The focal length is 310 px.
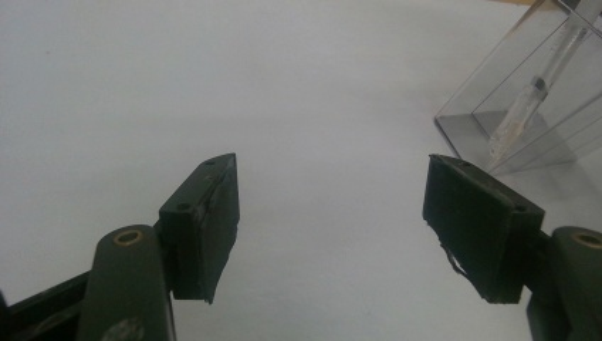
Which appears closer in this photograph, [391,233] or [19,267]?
[19,267]

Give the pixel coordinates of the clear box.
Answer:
[526, 107]

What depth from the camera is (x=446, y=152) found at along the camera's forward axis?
223 mm

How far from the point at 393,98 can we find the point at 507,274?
0.190 metres

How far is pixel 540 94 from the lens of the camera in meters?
0.183

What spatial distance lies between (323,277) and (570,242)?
0.343 ft

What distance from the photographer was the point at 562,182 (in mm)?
240

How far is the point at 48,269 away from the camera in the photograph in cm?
12.3

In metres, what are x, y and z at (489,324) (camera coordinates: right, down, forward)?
(0.097, 0.080, 0.159)

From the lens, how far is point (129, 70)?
0.621 ft

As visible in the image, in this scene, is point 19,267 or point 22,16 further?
point 22,16

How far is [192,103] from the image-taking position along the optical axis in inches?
7.40

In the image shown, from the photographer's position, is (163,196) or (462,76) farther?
(462,76)

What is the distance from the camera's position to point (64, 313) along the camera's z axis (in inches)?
2.29

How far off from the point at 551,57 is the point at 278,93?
0.160 metres

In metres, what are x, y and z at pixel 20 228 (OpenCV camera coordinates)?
(-0.117, 0.024, 0.128)

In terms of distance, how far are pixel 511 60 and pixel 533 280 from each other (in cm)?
16.7

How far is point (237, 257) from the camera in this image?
14.5 centimetres
